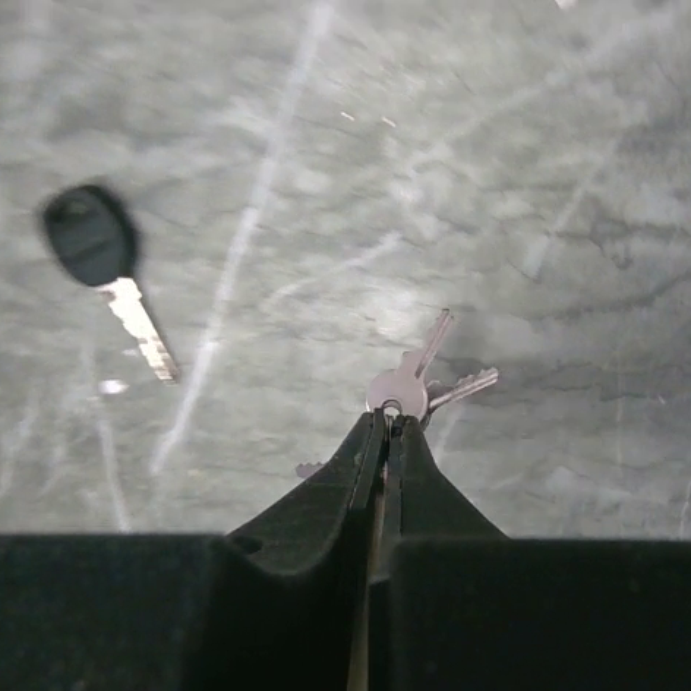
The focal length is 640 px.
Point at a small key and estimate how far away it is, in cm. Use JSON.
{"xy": [90, 233], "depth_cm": 18.3}
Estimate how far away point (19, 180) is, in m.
0.188
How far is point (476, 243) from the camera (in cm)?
16.2
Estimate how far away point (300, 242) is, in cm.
17.3
